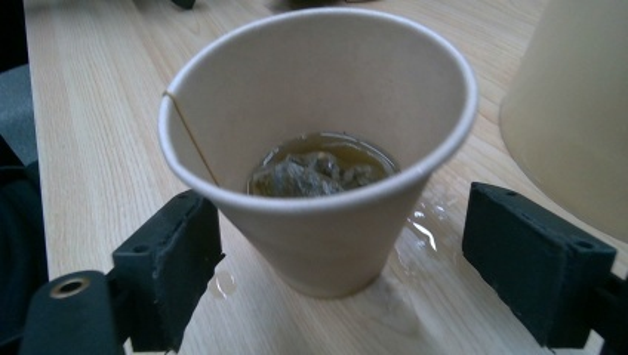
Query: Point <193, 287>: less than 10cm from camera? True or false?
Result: True
